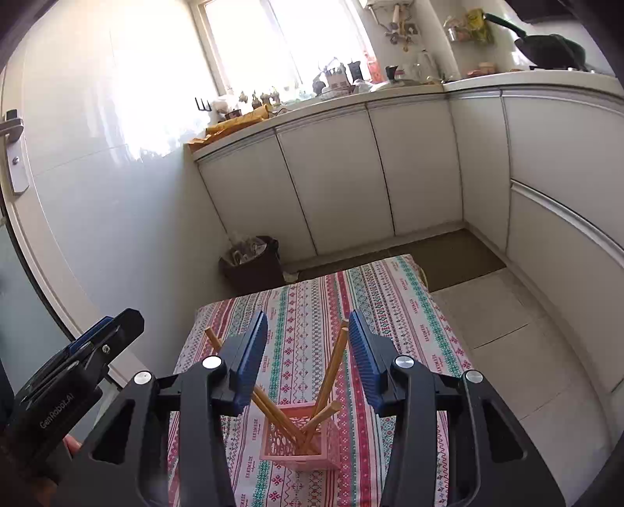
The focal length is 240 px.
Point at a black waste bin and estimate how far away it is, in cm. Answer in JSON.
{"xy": [261, 273], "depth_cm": 99.5}
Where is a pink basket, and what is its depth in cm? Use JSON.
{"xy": [278, 449], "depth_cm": 22.8}
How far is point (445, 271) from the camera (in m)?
0.95
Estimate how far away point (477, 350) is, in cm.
59.1
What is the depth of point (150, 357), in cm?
52.9
